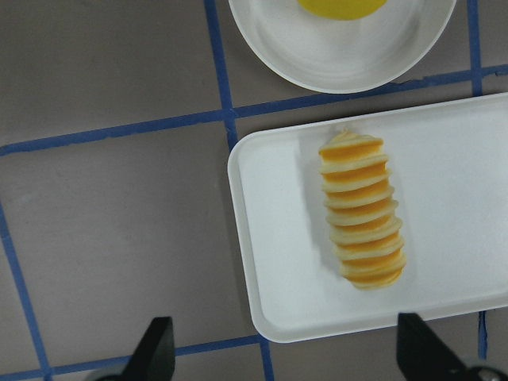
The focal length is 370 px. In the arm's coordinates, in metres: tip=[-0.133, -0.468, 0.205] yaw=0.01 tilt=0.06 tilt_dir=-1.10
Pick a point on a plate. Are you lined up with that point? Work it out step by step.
Plate: at (323, 55)
Spot straight below the gripper: (263, 218)
Offset right in the image: about 0.057 m
Offset up in the image: about 0.154 m
Image right, in the arm's axes = (cos(yaw), sin(yaw)) = (cos(0.01), sin(0.01)) = (1.000, 0.010)
Image up, in the arm's axes = (-sin(yaw), cos(yaw)) = (-0.010, 1.000)
Move = offset right * image right + offset up * image up = 0.057 * (1.000, 0.010) + 0.154 * (-0.010, 1.000) = (0.055, 0.155) m
Target = tip + move = (-0.133, -0.468) + (0.055, 0.155) = (-0.078, -0.313) m
Length of the move = sqrt(0.055^2 + 0.155^2) = 0.164 m
Lined up (within 0.02 m)? 0.164 >= 0.02, so no
